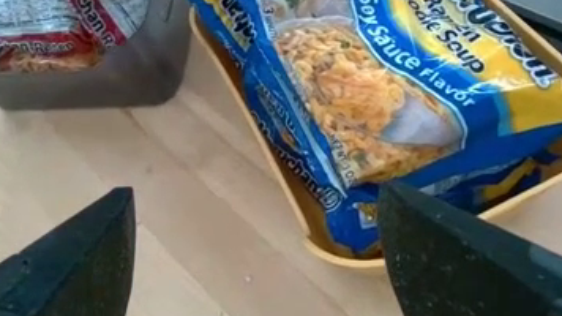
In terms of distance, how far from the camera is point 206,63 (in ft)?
1.302

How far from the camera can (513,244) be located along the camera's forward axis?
0.276ft

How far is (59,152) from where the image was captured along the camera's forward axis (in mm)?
386

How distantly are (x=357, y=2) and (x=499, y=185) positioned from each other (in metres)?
0.112

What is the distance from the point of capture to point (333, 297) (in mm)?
306

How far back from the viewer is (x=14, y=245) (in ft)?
1.169

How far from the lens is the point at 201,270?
326mm

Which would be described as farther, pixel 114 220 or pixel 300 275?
pixel 300 275

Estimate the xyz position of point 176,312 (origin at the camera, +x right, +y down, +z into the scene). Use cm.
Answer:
(-6.6, 9.6, 31.7)

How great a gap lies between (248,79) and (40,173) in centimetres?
18.8

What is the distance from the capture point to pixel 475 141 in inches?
9.22

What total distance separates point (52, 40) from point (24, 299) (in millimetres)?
332

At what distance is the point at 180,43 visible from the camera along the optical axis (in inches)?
15.37

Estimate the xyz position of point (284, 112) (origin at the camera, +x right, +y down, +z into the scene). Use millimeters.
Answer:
(1, -26, 293)

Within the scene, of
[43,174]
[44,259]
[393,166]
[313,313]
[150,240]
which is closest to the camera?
[44,259]

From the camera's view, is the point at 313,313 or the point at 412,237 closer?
the point at 412,237

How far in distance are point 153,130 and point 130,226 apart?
0.296m
